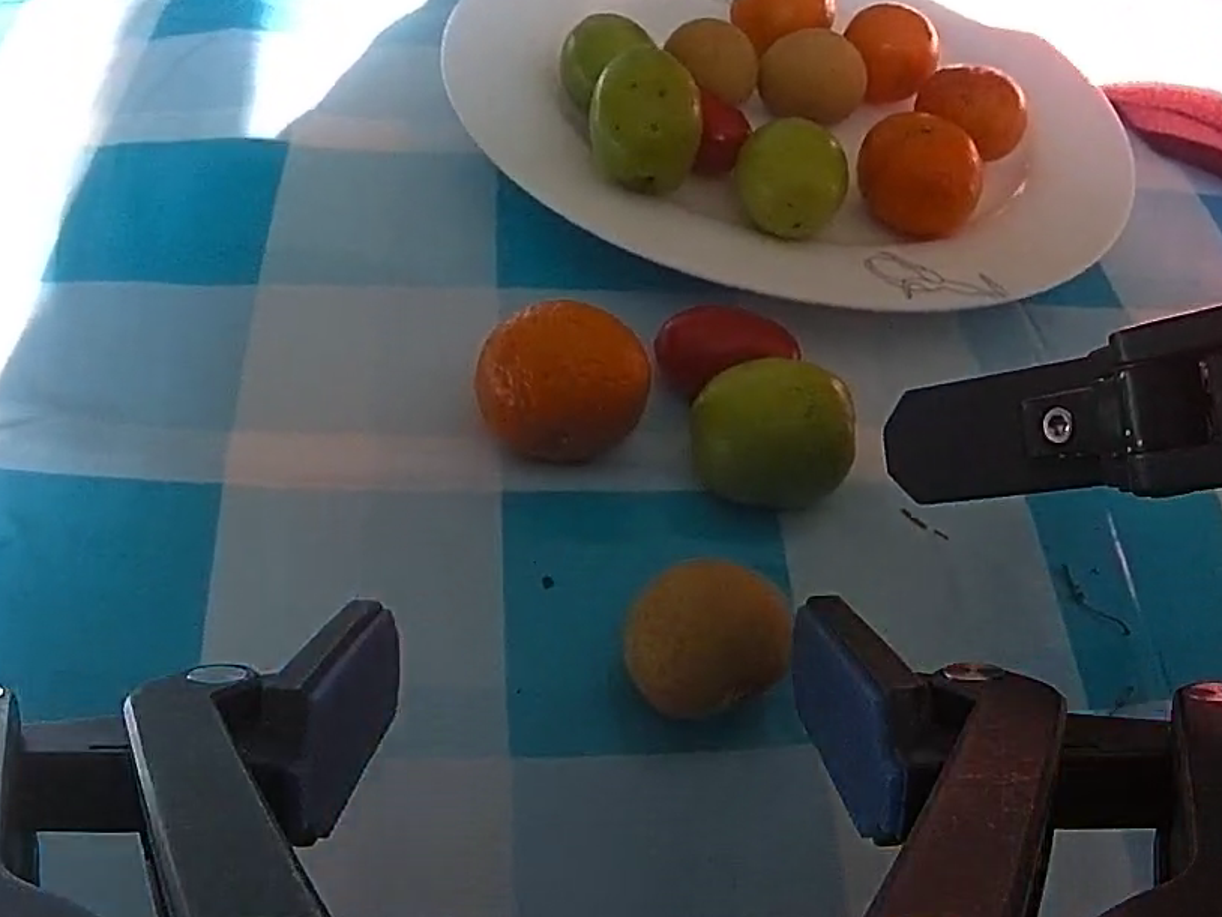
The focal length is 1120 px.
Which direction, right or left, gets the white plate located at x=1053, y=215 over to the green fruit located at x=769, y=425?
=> Left.
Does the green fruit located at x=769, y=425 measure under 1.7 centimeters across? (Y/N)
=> N.
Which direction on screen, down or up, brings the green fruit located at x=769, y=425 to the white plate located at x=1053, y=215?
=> Up.
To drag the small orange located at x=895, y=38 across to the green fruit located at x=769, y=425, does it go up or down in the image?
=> Down.
